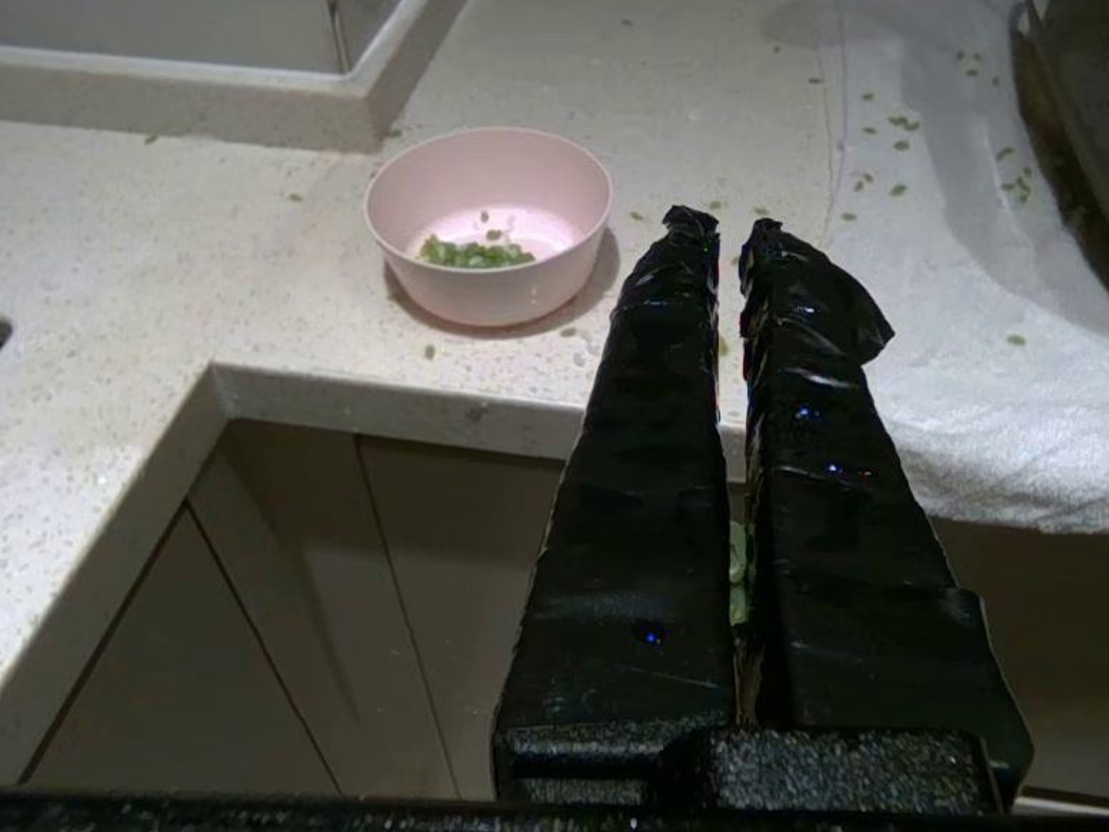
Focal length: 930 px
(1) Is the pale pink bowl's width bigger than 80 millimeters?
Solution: yes
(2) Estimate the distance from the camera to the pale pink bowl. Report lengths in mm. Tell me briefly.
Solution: Roughly 505 millimeters.
